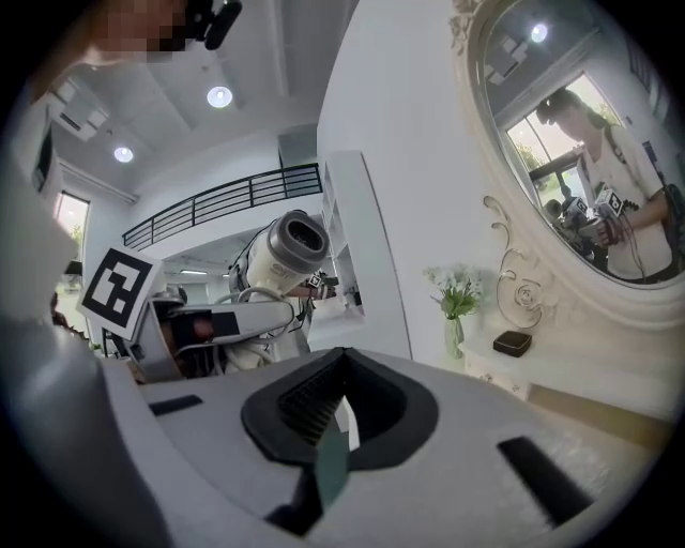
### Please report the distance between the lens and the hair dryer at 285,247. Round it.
0.15 m

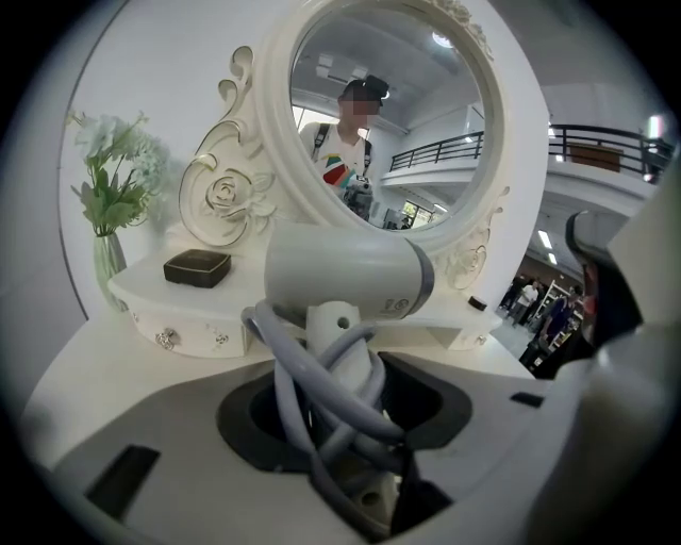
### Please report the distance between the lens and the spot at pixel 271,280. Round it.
0.08 m

